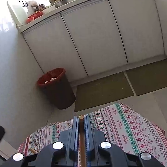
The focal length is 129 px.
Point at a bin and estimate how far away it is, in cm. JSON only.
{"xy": [56, 88], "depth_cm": 98.5}
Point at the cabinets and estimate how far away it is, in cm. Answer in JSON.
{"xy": [94, 35], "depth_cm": 99.1}
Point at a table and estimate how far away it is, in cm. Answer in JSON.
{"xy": [136, 134], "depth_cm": 40.1}
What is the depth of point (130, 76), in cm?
110.9
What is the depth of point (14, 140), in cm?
64.1
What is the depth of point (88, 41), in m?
1.029
